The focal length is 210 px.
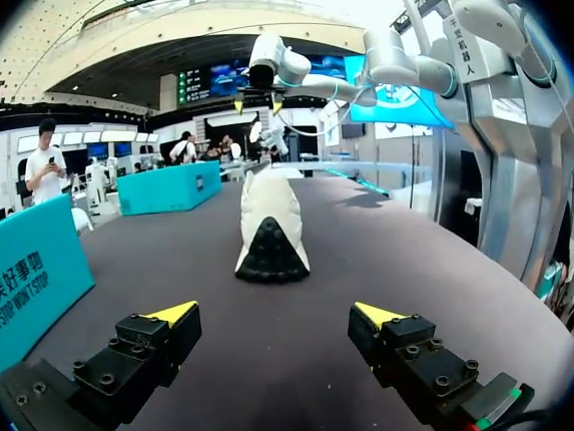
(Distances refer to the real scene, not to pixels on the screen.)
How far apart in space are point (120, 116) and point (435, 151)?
8.510 meters

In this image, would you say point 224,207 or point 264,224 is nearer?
point 264,224

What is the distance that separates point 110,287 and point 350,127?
21.386ft

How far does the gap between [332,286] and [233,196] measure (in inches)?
24.01

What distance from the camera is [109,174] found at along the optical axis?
4383 millimetres

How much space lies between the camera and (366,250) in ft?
1.025

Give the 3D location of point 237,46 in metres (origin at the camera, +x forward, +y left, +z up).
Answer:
(4.765, 1.384, 5.122)

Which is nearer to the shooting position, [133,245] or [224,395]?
[224,395]

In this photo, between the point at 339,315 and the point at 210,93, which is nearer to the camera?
the point at 339,315

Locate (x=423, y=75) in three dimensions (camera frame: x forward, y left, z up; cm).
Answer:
(40.8, -39.0, 39.9)

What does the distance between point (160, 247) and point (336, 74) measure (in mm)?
6896

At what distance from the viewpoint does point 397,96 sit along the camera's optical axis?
1.387 m

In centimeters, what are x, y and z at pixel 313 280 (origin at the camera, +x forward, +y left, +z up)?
(24.4, -3.2, -7.7)

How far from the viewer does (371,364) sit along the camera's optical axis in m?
0.071

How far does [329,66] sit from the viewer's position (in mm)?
5284

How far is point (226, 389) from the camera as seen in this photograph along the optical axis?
106mm

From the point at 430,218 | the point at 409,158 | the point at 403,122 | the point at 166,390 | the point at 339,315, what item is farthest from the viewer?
the point at 409,158

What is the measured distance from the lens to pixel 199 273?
0.858 feet

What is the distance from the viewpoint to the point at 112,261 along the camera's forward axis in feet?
0.919

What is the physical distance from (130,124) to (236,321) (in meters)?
8.554

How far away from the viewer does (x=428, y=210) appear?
178.9cm

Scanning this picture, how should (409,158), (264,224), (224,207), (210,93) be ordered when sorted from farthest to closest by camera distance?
(210,93)
(409,158)
(224,207)
(264,224)

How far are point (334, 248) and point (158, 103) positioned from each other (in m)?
8.615
